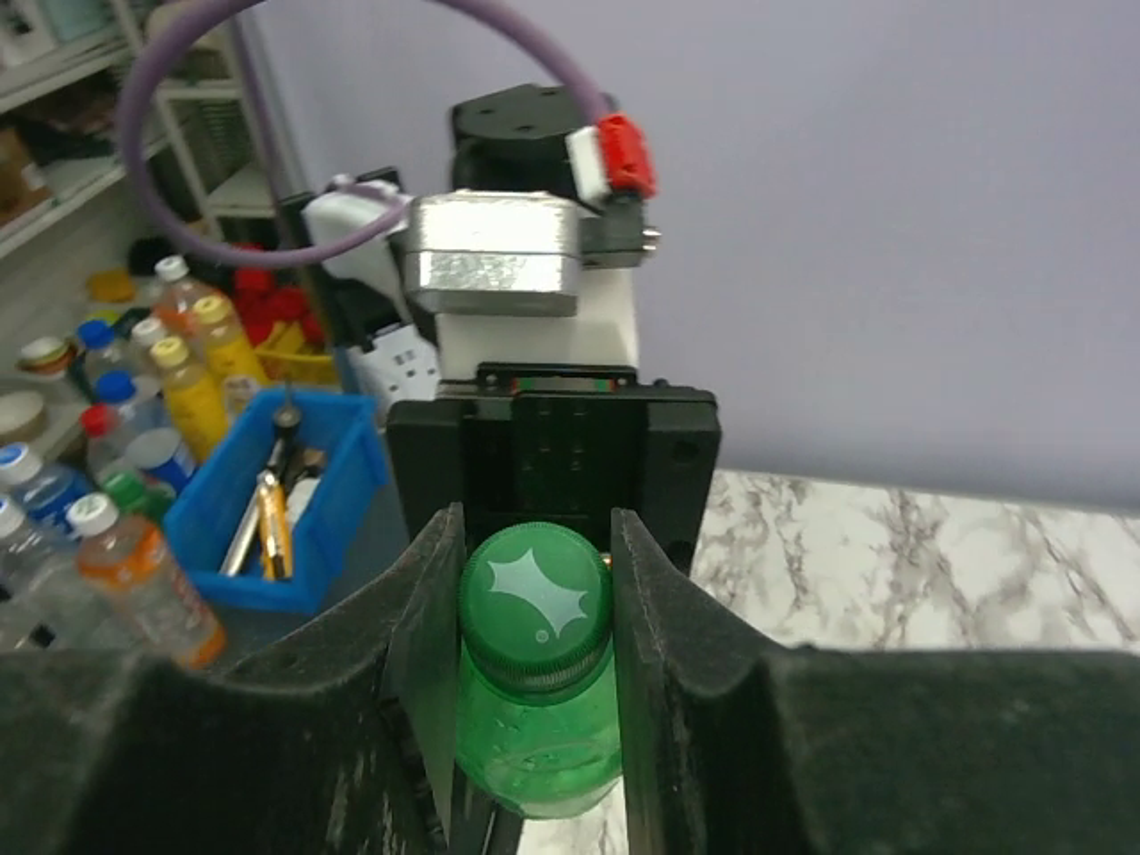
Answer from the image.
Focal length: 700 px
Question: What is the longest measurement of the silver block?
Answer: 40 mm

Question: Looking at this photo, what's the depth of the blue bin at 339,423?
Answer: 825 mm

Question: Could you work out the distance between the small bottle at 129,561 and the blue bin at 339,423?
Answer: 283 mm

Question: What's the grasp width for the small bottle at 129,561?
Answer: 63 mm

Question: Need the closer of the green cap at 537,604 and the silver block to the camera.
Answer: The green cap

Question: 50 mm of clearance, enough for the silver block?
Answer: Yes

Question: How far does the camera sit from the small bottle at 129,561?
Answer: 591 mm

